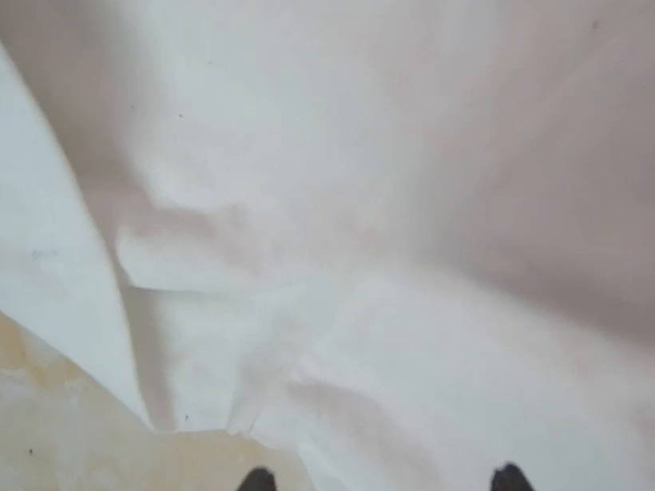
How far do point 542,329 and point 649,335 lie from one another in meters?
0.029

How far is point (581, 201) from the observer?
0.144 meters

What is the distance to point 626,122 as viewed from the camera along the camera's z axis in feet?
0.445

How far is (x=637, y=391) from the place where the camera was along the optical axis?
0.150 m

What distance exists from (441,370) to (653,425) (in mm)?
62

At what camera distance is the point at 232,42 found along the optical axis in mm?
156

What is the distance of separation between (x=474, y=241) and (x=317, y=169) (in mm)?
51

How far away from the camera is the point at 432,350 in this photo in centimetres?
16.7

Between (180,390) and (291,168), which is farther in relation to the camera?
(180,390)

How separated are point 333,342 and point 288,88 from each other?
0.077 metres

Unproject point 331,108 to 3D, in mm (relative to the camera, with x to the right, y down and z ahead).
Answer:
(2, -38, 155)

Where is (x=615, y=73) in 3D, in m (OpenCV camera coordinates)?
(0.077, -0.043, 0.134)

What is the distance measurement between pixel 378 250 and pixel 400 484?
0.075 m

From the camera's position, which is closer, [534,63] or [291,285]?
[534,63]

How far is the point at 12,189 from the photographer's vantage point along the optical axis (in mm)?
147

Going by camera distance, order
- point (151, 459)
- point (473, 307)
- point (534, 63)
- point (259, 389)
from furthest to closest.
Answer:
point (151, 459)
point (259, 389)
point (473, 307)
point (534, 63)

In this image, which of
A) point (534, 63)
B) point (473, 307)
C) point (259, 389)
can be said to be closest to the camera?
point (534, 63)

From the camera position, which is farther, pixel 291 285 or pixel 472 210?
pixel 291 285

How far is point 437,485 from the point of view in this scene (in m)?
0.179

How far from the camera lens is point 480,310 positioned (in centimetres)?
16.0

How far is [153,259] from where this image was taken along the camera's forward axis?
17.9 centimetres

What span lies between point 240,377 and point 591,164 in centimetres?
13.2

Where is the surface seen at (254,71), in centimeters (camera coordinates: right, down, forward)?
(-2.1, -4.8, 15.7)
